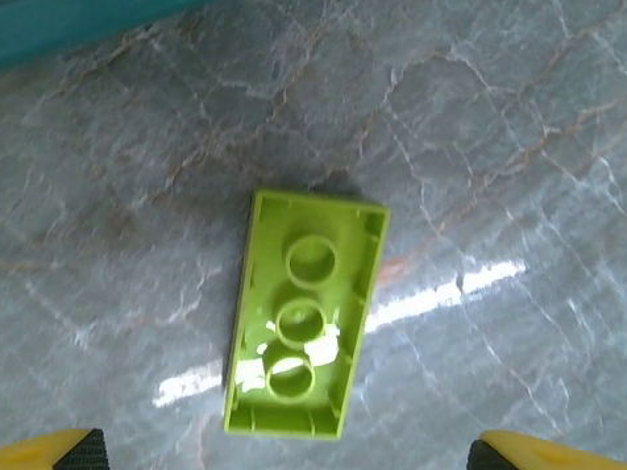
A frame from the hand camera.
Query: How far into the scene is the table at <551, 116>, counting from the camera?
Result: I'd say 5.5in.
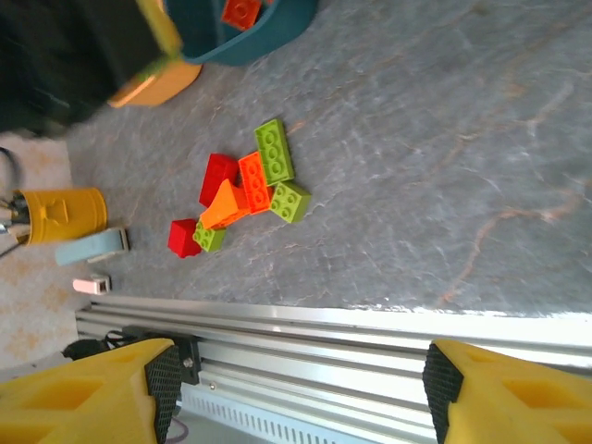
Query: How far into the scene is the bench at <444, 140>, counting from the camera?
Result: I'd say 11.3in.
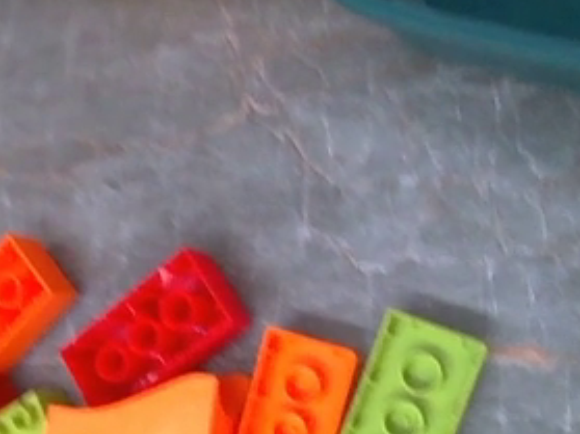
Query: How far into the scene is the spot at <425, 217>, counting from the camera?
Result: I'd say 10.9in.
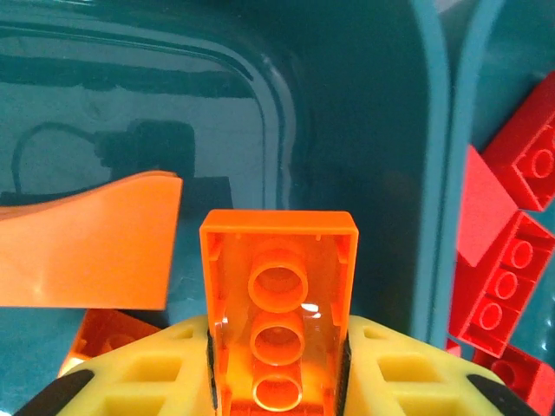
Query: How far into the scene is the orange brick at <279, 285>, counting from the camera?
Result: I'd say 3.0in.
